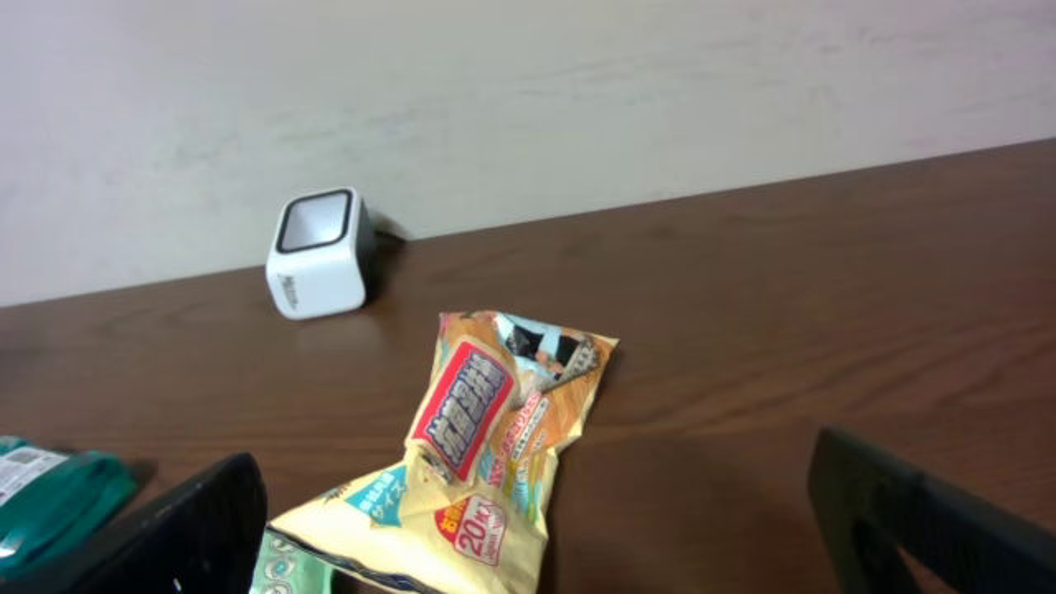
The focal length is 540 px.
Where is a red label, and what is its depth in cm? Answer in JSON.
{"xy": [474, 386], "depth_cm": 30.5}
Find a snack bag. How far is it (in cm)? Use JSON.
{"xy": [431, 527], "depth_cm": 23.3}
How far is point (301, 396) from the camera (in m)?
0.41
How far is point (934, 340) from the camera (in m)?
0.34
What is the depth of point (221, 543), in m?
0.08
